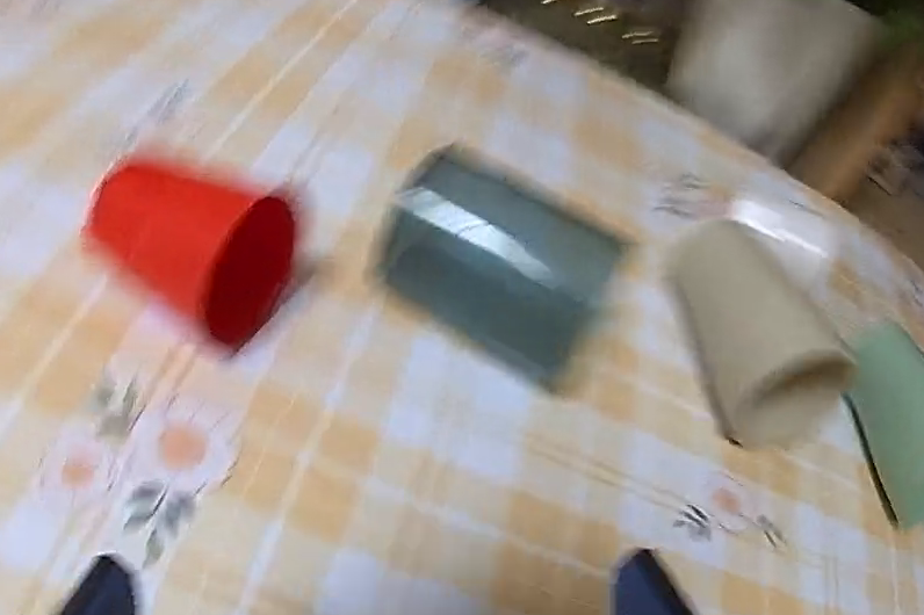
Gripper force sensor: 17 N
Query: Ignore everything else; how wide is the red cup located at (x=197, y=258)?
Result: 5.1 centimetres
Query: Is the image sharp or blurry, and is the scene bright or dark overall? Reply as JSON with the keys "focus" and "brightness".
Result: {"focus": "blurry", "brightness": "bright"}
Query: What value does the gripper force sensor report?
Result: 17 N
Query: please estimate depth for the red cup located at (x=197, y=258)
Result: 23.4 centimetres
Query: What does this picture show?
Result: A blurry view of a table with a yellow and white checked floral cloth, on which lie a red cup, a dark grey-green shiny object, a beige cup-like object and a pale green object, with two dark gripper tips at the bottom edge.
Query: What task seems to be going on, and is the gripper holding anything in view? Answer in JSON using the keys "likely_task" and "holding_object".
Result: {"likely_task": "picking up or arranging cup-like objects on a table", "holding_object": false}
